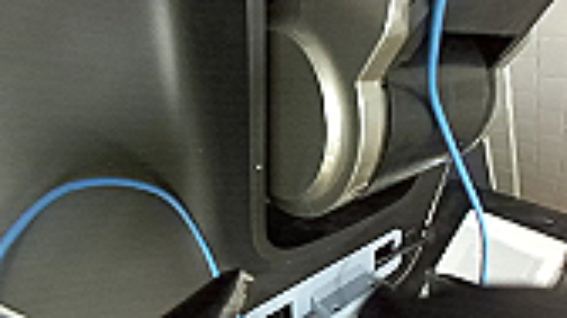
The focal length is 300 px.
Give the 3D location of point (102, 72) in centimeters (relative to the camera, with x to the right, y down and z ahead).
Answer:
(-8.9, -4.8, 15.2)

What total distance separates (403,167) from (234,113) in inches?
4.02

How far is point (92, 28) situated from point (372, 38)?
0.433 ft

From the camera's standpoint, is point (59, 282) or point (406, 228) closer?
point (59, 282)

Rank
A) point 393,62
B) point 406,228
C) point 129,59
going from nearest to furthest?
point 393,62
point 129,59
point 406,228

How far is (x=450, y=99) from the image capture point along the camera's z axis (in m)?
0.180

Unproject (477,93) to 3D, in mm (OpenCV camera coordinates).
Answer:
(131, -49, 200)

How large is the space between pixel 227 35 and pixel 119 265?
14.2cm

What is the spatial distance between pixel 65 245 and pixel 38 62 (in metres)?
0.089

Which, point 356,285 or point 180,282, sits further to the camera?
point 356,285

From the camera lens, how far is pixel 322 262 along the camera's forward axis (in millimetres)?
285

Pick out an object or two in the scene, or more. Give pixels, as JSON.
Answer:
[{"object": "blue cable", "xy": [126, 184]}]

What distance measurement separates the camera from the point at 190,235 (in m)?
0.198

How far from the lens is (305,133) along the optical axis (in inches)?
6.20

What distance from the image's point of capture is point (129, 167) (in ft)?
0.554

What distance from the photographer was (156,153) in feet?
0.579

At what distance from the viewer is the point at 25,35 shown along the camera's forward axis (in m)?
0.133

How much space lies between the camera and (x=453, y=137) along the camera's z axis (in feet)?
0.647
